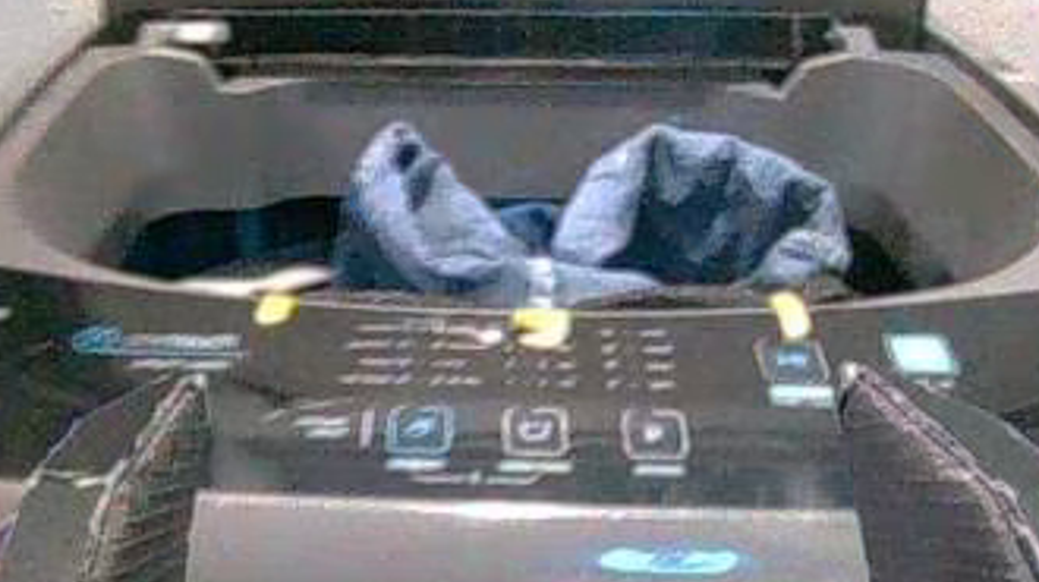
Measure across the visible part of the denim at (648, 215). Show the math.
True span ≈ 24.2 cm
Edge pixels: (345, 212), (842, 218)
Span in pixels = √((842 - 345)² + (218 - 212)²) = 497 px
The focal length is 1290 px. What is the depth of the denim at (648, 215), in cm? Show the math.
Distance from the camera = focal length × true span / span in pixels = 1290 × 24.2 / 497 = 62.8 cm
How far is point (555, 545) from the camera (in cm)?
32.1
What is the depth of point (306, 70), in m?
0.677
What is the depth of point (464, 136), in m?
0.671
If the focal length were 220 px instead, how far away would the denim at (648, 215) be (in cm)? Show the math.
Distance from the camera = focal length × true span / span in pixels = 220 × 24.2 / 497 = 10.7 cm
